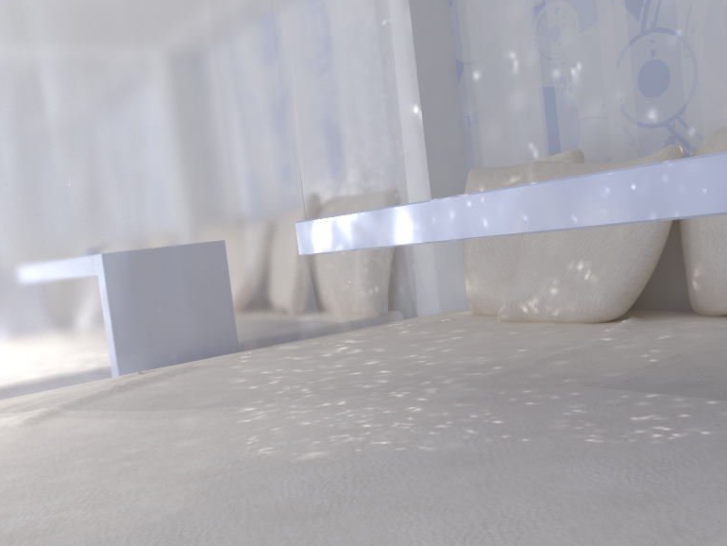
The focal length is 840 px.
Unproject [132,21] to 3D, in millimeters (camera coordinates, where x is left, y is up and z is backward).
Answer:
(704, 767, -2568)

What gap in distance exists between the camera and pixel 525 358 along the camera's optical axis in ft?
5.90

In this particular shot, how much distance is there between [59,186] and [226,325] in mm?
666

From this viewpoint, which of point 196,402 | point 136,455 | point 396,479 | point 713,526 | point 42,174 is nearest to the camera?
point 713,526

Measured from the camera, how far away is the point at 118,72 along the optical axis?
251 cm

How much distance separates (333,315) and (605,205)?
196 centimetres

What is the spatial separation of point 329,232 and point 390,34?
1.82 m

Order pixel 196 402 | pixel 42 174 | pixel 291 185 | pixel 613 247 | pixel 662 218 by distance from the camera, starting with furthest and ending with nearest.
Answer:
1. pixel 291 185
2. pixel 42 174
3. pixel 613 247
4. pixel 196 402
5. pixel 662 218

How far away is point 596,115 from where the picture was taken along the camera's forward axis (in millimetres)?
2731

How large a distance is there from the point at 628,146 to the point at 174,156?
1.43m

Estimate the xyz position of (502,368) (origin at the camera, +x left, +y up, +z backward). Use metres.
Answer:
(-0.28, -0.20, -1.71)

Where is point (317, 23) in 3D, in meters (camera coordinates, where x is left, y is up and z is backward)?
(0.16, 0.87, -2.94)

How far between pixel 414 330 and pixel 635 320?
26.6 inches

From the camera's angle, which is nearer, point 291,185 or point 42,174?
point 42,174

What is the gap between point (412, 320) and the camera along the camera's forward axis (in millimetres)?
2871

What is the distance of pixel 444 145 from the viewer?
3.18 m

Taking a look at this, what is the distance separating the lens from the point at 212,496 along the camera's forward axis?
102cm

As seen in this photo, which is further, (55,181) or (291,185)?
(291,185)

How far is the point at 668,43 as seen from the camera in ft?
8.18

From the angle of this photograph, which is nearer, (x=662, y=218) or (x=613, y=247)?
(x=662, y=218)

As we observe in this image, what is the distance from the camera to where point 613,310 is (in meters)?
2.15

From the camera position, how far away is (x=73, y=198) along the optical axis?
245 centimetres

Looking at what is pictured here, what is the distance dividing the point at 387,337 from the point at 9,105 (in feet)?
4.10
